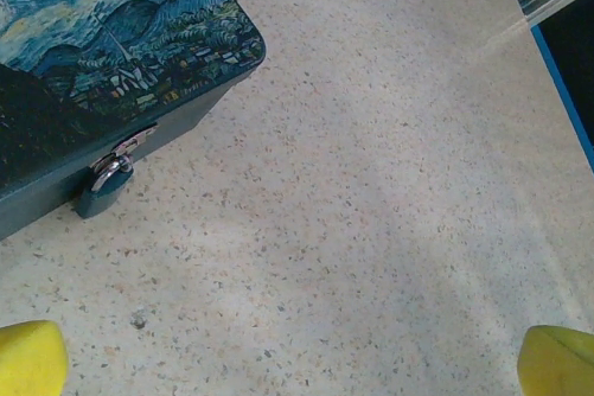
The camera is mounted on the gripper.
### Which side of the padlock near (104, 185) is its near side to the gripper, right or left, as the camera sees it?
right

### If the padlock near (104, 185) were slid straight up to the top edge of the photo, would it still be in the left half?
yes

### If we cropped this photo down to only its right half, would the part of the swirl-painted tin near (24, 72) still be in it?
no

